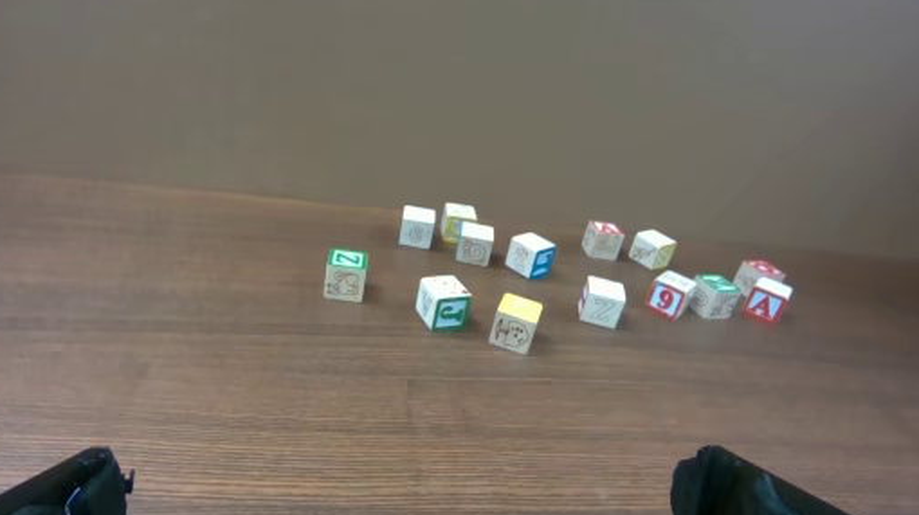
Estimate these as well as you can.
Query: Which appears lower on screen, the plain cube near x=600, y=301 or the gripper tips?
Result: The gripper tips.
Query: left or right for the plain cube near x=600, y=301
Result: Right for the plain cube near x=600, y=301.
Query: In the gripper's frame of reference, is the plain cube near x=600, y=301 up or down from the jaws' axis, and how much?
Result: 158 millimetres down.
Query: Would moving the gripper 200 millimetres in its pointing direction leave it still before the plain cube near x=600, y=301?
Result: Yes
